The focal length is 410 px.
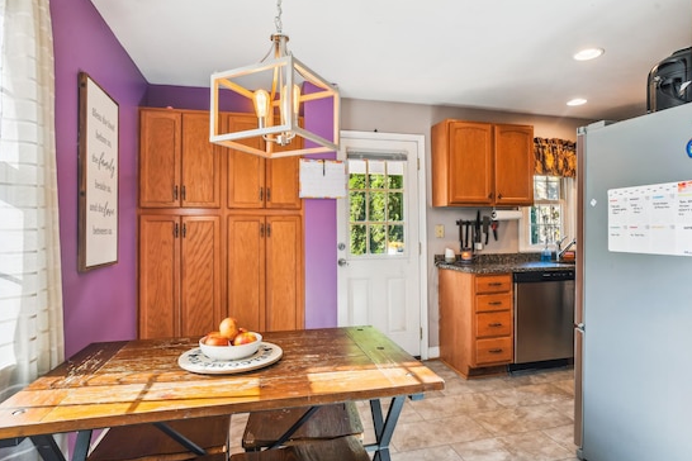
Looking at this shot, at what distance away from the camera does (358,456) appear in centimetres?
132

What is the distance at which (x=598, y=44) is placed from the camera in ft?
8.87

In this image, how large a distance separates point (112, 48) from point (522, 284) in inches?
134

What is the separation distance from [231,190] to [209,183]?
0.17 metres

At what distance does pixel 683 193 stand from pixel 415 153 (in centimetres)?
247

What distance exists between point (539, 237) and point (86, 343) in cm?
407

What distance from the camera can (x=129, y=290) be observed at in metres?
2.93

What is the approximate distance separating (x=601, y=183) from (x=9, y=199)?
96.7 inches

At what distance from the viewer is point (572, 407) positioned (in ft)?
9.20

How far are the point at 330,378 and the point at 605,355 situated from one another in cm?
150

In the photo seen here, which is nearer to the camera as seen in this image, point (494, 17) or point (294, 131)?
point (294, 131)

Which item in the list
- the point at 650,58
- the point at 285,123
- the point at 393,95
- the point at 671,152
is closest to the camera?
the point at 285,123

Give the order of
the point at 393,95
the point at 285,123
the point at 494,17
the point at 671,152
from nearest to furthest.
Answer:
1. the point at 285,123
2. the point at 671,152
3. the point at 494,17
4. the point at 393,95

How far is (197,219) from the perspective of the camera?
321 cm

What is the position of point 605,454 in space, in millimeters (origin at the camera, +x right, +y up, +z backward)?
(1295, -1117, -1968)

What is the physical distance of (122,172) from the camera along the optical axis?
2.78 m

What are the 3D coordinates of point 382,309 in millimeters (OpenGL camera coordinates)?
(335, -734, -3730)

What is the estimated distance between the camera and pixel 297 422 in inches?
59.8

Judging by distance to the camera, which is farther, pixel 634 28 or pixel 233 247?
pixel 233 247

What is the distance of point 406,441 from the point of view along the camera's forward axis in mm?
2362

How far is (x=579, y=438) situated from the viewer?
84.4 inches

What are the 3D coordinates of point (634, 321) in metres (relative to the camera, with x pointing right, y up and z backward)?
(1.32, -0.42, -1.83)

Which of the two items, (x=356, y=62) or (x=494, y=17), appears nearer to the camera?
(x=494, y=17)
